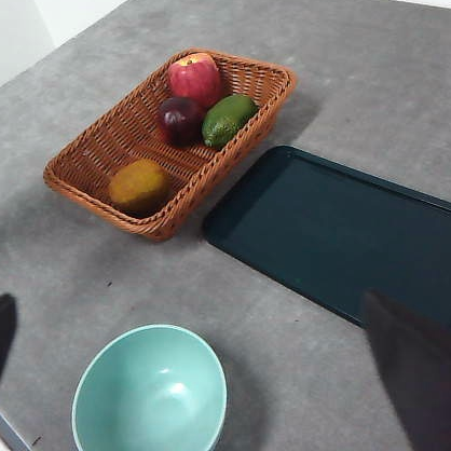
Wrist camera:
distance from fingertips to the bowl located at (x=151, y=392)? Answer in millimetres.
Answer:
329 millimetres
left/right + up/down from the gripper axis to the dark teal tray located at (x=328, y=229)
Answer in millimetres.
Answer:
right by 141 millimetres and down by 145 millimetres
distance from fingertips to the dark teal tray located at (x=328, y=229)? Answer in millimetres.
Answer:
400 millimetres
